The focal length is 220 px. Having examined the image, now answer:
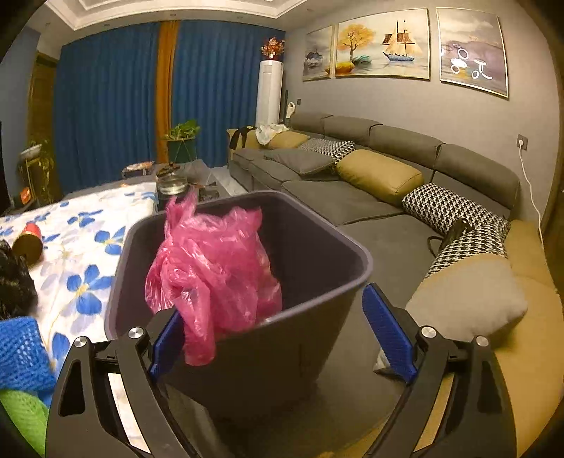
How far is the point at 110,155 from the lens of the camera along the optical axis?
231.0 cm

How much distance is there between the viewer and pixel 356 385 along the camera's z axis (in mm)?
304

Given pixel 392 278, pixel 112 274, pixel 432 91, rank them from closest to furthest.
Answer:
pixel 112 274 < pixel 392 278 < pixel 432 91

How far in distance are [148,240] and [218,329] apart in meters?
0.227

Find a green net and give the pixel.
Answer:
[21, 409]

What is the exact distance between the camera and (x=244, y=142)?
249.6 centimetres

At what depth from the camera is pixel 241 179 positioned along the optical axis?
2337 millimetres

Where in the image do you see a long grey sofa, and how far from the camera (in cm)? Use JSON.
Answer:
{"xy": [370, 197], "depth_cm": 134.5}

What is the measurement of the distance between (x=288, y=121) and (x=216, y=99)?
1118 mm

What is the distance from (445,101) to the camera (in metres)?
1.064

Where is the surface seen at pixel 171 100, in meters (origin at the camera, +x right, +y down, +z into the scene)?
(-1.544, -1.852, 2.411)

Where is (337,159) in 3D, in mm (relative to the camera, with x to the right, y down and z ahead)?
(466, -579, 1659)

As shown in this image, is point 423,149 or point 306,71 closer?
point 423,149

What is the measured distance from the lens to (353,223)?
933 mm

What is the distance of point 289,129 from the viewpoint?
8.568ft

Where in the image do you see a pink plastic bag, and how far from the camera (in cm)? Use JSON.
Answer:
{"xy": [212, 275], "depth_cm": 10.4}

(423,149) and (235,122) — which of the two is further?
(235,122)

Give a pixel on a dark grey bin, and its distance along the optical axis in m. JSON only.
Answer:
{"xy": [317, 254], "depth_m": 0.247}

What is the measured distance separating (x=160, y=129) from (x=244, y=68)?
1.550 meters

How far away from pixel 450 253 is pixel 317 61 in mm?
2757

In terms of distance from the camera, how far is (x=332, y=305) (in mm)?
154
